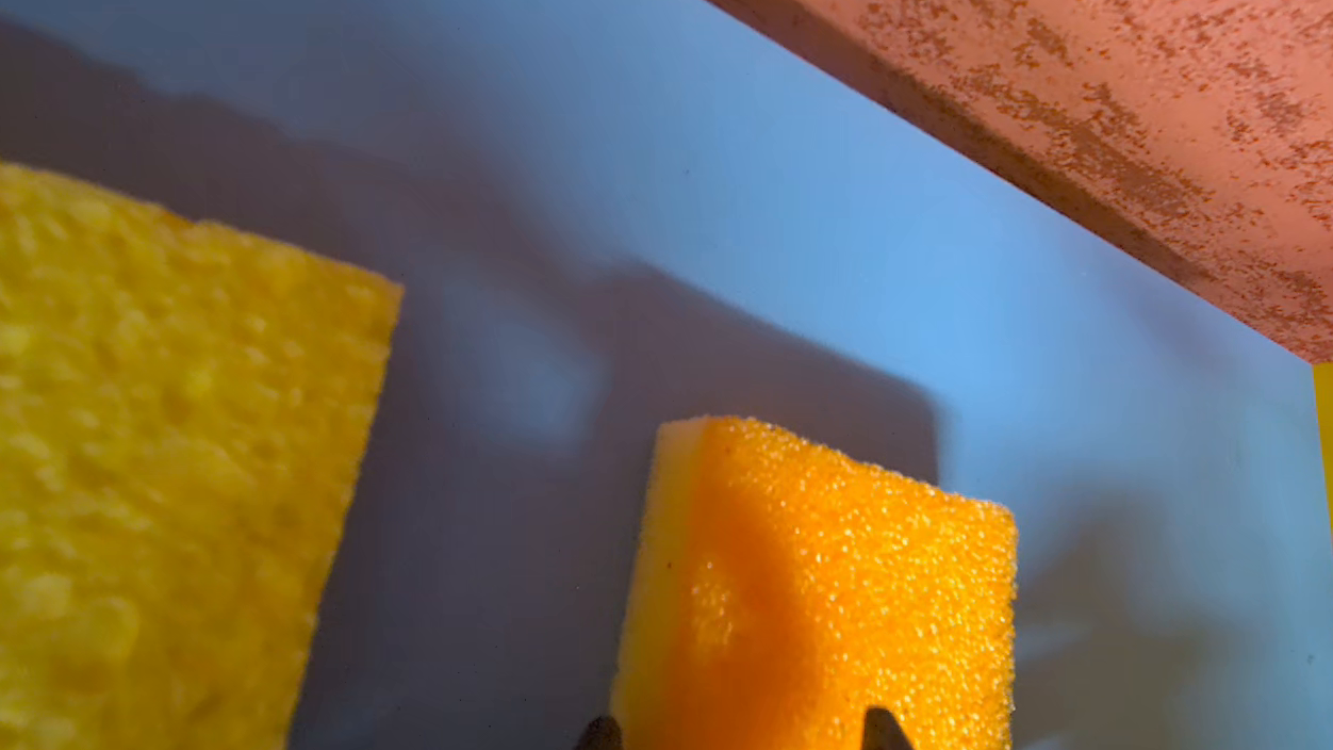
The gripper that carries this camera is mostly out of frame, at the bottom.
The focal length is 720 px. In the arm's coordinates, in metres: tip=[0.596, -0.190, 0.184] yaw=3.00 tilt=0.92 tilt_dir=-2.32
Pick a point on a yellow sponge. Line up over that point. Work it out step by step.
Yellow sponge: pixel (3, 482)
Where the gripper would land: (733, 744)
Error right in the image ≈ -0.076 m
Error up in the image ≈ 0.030 m
Image right, in the arm's axes = (cos(yaw), sin(yaw)) = (cos(3.00), sin(3.00)) = (-0.990, 0.141)
Image up, in the arm's axes = (-sin(yaw), cos(yaw)) = (-0.141, -0.990)
Move = error right · image right + error up · image up = -0.076 · (-0.990, 0.141) + 0.030 · (-0.141, -0.990) = (0.071, -0.040) m
Goal = tip + move = (0.596, -0.190) + (0.071, -0.040) = (0.667, -0.230) m
Distance to move = √(0.071² + (-0.040)²) = 0.081 m
Already lined up (within 0.02 m)? 0.081 ≥ 0.02, so no
